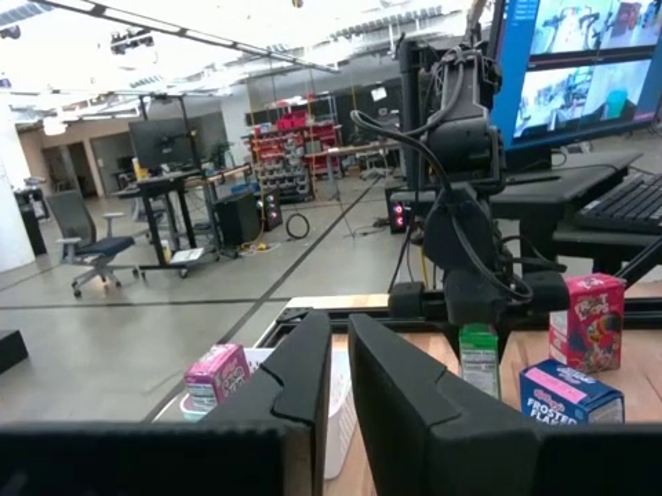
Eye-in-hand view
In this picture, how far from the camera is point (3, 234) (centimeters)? 406.5 centimeters
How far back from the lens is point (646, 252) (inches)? 23.9 inches
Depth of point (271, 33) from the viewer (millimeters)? 4728 millimeters
